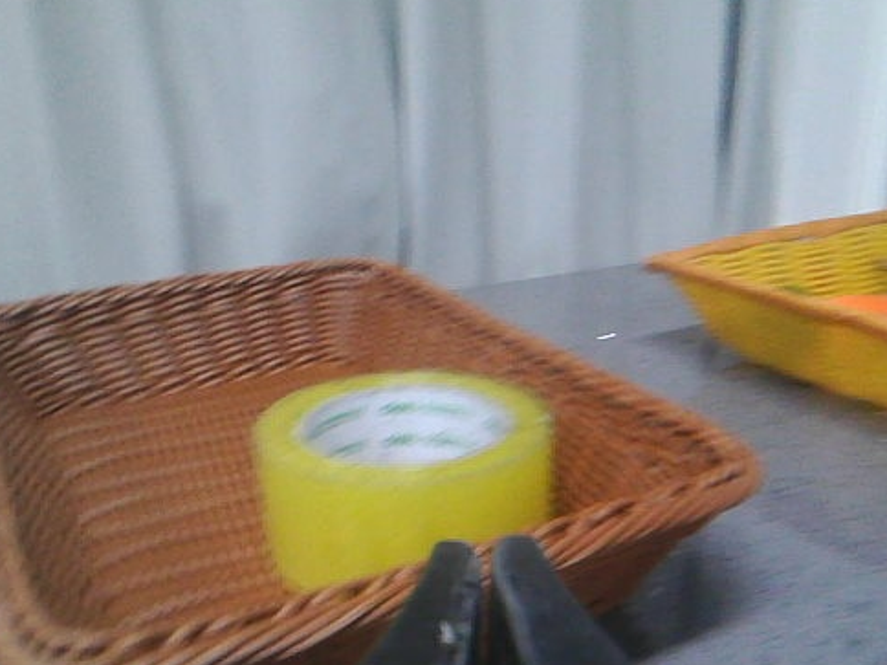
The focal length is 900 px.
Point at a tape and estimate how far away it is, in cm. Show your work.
Location: (466, 473)
Endpoints: (262, 499), (551, 431)
Span in pixels = √((551 − 262)² + (499 − 431)²) = 297 px
Physical span ≈ 10.7 cm
Depth = focal length × physical span ÷ span in pixels = 900 × 10.7 ÷ 297 = 32.4 cm
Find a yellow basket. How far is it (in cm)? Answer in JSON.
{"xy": [759, 288], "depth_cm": 50.4}
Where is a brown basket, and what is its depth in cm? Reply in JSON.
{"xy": [129, 599], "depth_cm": 32.7}
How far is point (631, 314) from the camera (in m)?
0.68
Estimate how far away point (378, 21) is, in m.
0.65
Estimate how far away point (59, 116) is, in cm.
57.4
